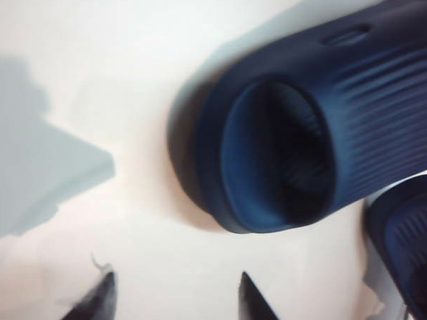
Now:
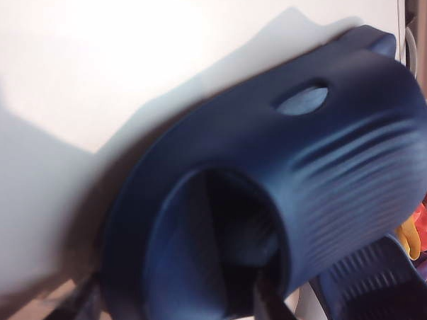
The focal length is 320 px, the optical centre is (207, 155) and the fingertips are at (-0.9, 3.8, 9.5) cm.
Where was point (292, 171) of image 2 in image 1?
[334, 83]
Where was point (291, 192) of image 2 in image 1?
[332, 98]
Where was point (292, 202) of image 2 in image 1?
[334, 106]
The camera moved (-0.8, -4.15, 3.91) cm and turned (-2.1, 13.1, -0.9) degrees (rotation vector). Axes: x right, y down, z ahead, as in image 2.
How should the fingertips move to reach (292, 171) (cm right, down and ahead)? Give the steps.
In image 1: (334, 83)
Lens distortion: small
Corrected for the turn = (334, 83) rotated by (2.1, -13.1, 0.9) degrees = (257, 77)
Shift in y = 77 − 171 = -94 px
Pixels from centre = 77 − 155 = -78 px
Depth = (focal length × move down − pixels from centre × move ahead) ÷ shift = (320 × (-4.15) − (-78) × 3.91) ÷ (-94) = (-1328 − (-304.98)) ÷ (-94) = -1023.02 ÷ (-94) = 10.9 cm
Right of the camera = (x − centre x) × depth ÷ focal length = (292 − 207) × 10.9 ÷ 320 = 2.9 cm
Down from the camera = (y − centre y) × depth ÷ focal length = (171 − 155) × 10.9 ÷ 320 = 0.5 cm
Offset = (right, down, depth) − fingertips = (2.9, 0.5, 10.9) − (-0.9, 3.8, 9.5) = (3.8, -3.3, 1.4) cm
Is that point where the fingertips would close? no
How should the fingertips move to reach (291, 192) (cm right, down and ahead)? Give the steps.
In image 1: (332, 98)
Lens distortion: small
Corrected for the turn = (332, 98) rotated by (2.1, -13.1, 0.9) degrees = (255, 91)
Shift in y = 91 − 192 = -101 px
Pixels from centre = 91 − 155 = -64 px
Depth = (focal length × move down − pixels from centre × move ahead) ÷ shift = (320 × (-4.15) − (-64) × 3.91) ÷ (-101) = (-1328 − (-250.24)) ÷ (-101) = -1077.76 ÷ (-101) = 10.7 cm
Right of the camera = (x − centre x) × depth ÷ focal length = (291 − 207) × 10.7 ÷ 320 = 2.8 cm
Down from the camera = (y − centre y) × depth ÷ focal length = (192 − 155) × 10.7 ÷ 320 = 1.2 cm
Offset = (right, down, depth) − fingertips = (2.8, 1.2, 10.7) − (-0.9, 3.8, 9.5) = (3.7, -2.6, 1.2) cm
Is that point where the fingertips would close? no
